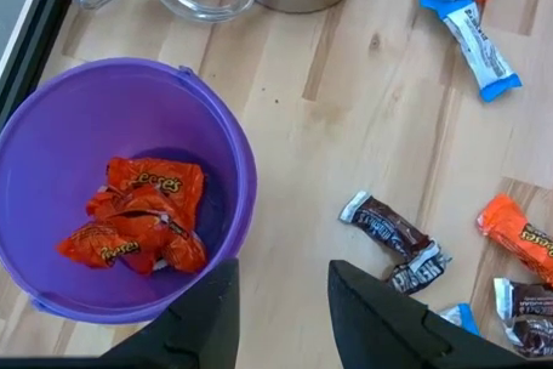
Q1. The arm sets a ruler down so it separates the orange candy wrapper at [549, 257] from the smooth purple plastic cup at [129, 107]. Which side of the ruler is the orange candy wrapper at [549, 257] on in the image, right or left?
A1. right

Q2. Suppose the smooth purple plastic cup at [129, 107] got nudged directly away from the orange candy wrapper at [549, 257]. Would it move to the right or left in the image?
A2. left

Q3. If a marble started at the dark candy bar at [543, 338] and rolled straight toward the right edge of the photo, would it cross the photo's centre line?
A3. no

